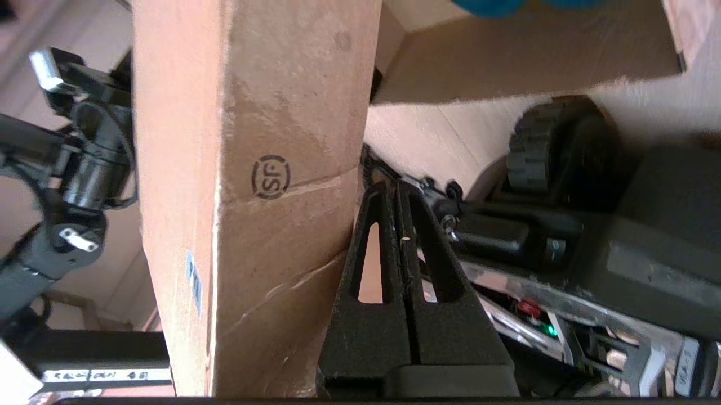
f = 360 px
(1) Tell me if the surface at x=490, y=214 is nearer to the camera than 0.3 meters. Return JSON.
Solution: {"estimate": false}
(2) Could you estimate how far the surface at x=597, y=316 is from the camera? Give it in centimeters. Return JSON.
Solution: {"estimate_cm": 30.8}
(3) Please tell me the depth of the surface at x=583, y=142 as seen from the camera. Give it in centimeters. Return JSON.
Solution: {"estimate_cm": 39.8}
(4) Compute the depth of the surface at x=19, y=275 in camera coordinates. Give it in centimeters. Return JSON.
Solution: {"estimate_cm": 39.3}
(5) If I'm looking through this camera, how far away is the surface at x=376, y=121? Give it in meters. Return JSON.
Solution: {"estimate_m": 0.796}
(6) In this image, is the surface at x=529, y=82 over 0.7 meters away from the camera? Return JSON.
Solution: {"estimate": false}
